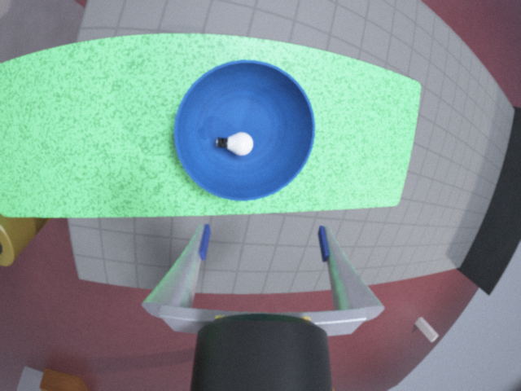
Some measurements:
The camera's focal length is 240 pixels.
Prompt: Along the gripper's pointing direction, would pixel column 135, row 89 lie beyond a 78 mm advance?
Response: yes

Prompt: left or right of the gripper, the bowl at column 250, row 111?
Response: left

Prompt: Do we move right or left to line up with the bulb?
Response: left

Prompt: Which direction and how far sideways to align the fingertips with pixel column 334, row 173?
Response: right by 93 mm

